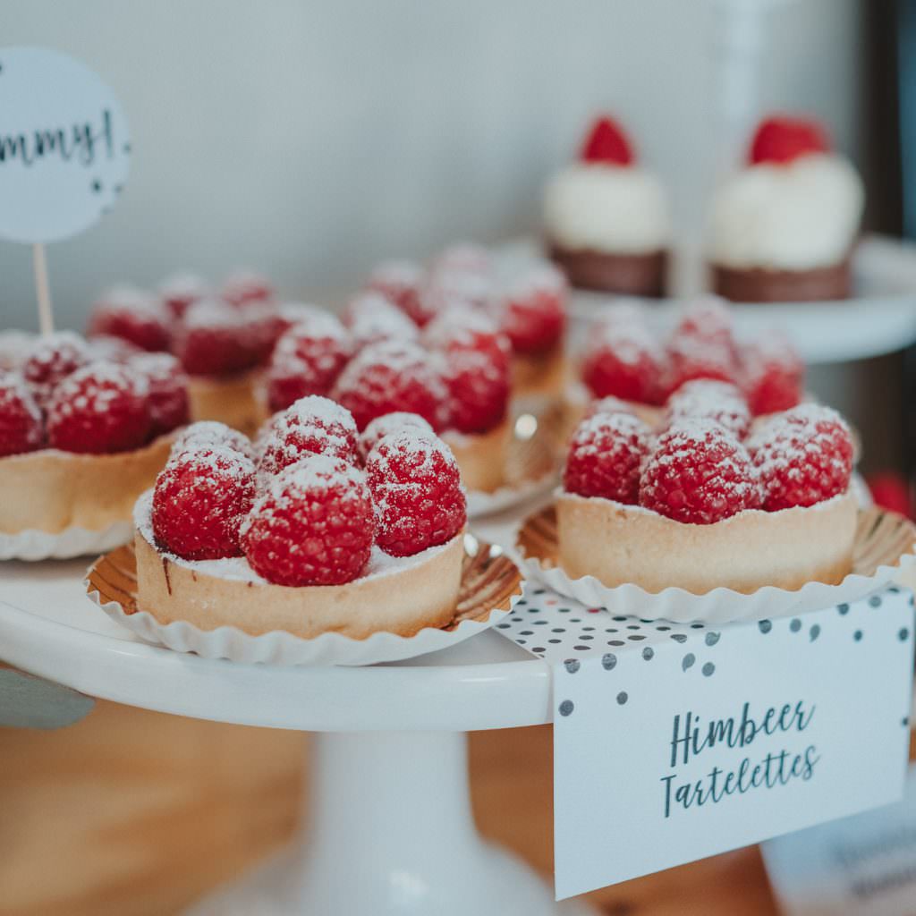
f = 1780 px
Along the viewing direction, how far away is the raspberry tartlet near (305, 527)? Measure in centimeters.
36.7 centimeters
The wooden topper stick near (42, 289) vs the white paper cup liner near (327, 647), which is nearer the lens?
the white paper cup liner
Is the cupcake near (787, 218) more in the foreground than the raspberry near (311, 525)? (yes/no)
no
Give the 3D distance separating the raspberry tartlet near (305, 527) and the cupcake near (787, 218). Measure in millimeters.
346 millimeters
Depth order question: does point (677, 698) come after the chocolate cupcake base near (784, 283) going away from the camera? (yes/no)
no
